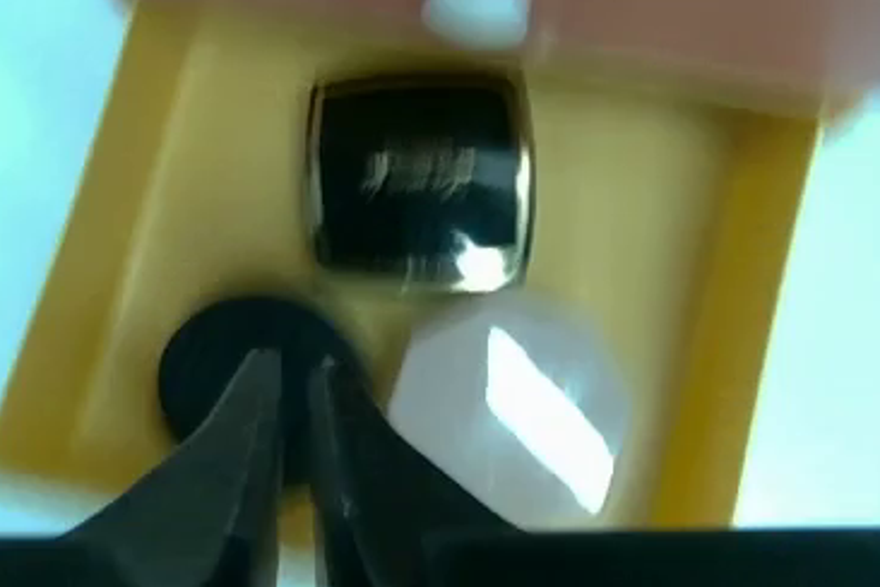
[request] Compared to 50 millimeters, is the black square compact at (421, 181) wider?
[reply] yes
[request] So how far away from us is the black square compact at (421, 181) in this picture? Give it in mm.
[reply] About 265 millimeters from the camera.
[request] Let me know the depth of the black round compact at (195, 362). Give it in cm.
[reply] About 26.6 centimeters from the camera.
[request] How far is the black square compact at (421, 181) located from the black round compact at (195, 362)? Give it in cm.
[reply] About 8.1 centimeters apart.
